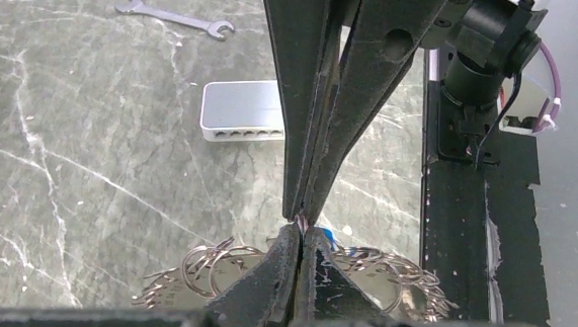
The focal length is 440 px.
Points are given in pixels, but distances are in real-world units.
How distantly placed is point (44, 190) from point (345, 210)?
313mm

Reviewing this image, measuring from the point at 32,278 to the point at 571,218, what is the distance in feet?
1.750

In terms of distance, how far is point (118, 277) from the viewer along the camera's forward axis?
41.6cm

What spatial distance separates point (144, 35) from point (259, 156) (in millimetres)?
250

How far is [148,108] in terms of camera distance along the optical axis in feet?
1.730

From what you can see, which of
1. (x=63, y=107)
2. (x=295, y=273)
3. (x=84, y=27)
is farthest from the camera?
(x=84, y=27)

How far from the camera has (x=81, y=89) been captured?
0.547 metres

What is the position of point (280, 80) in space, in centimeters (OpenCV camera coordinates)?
(-0.2, -2.4, 12.7)

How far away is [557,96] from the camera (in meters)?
0.509

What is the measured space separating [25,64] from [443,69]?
52.3 cm

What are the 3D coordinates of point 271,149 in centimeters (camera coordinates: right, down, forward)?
(-1.8, -1.5, 49.0)

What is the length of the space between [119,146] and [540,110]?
489 millimetres

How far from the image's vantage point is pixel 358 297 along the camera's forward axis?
0.277 feet

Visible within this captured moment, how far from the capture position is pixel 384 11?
4.15 inches

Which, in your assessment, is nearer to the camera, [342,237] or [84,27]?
[342,237]

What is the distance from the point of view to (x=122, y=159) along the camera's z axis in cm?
49.0

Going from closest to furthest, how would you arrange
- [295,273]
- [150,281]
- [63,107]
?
1. [295,273]
2. [150,281]
3. [63,107]

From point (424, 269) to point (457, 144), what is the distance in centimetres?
15.0

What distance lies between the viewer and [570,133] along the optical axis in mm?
487

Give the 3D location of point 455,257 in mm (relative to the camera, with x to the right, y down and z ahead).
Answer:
(162, 91, 410)

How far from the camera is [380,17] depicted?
107 millimetres

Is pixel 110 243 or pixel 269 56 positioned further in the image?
pixel 269 56

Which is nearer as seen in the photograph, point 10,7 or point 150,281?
point 150,281
